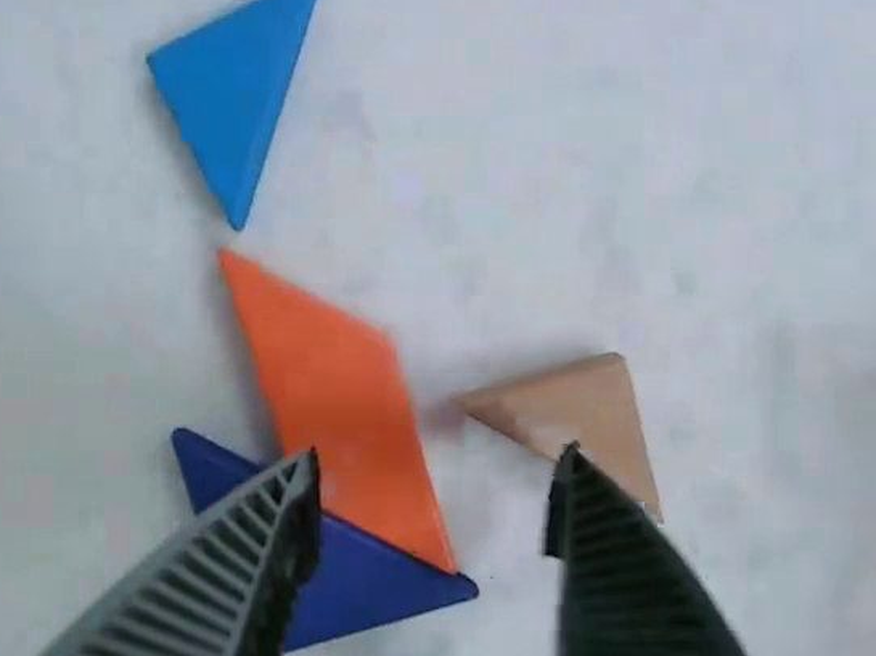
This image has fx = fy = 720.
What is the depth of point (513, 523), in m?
0.146
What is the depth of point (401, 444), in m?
0.140
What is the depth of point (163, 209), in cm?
13.7
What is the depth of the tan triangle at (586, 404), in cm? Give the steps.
Physical size ≈ 2.2 cm
Edge pixels: (559, 456), (613, 354)
Size in pixels = sqrt((613 - 559)^2 + (456 - 354)^2) = 115 px
Depth = focal length * physical size / size in pixels = 720 * 2.2 / 115 = 13.8 cm
